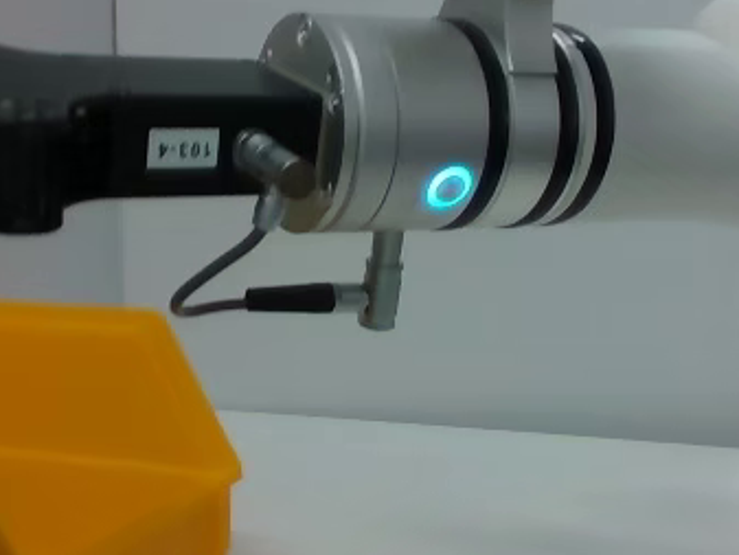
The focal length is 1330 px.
- range to point (x=481, y=251): 81 centimetres
- distance from camera to point (x=246, y=437): 79 centimetres
- distance from point (x=481, y=251) to point (x=672, y=257): 11 centimetres
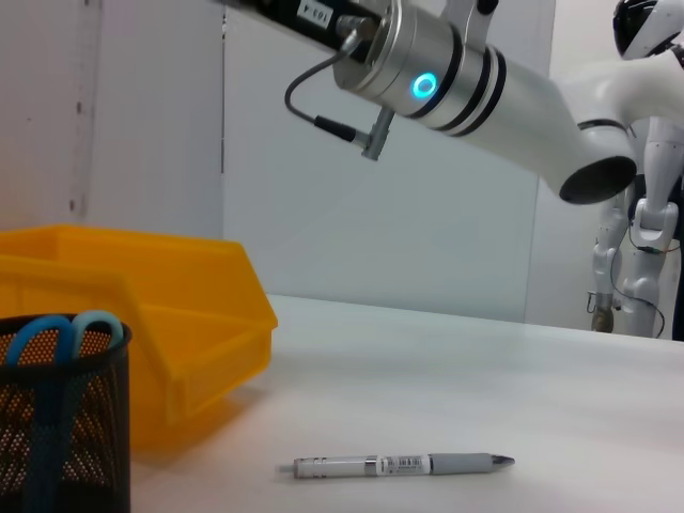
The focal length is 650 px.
- range to point (x=326, y=486): 38 centimetres
- distance from camera to the scissors seen at (x=62, y=330): 29 centimetres
- distance from the trash can seen at (x=161, y=310) to the pen holder seen at (x=59, y=429): 25 centimetres
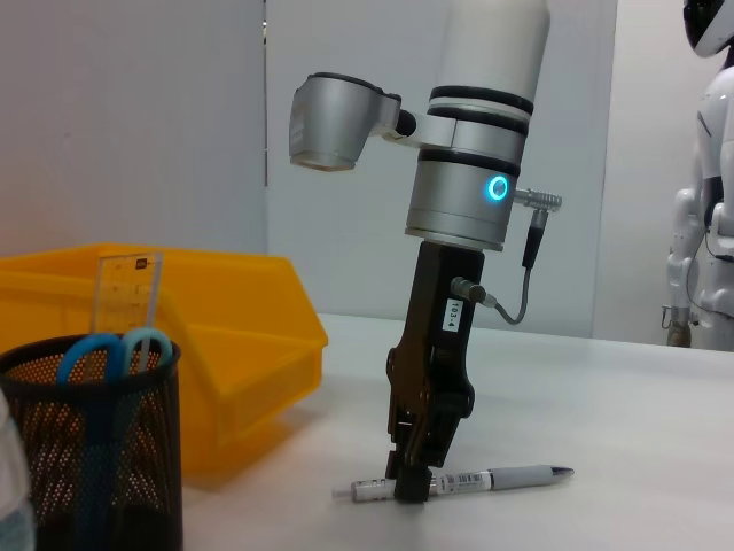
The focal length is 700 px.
- range to point (x=716, y=303): 194 centimetres
- distance from camera to point (x=30, y=131): 53 centimetres
- distance from point (x=618, y=195) to point (x=716, y=303): 56 centimetres
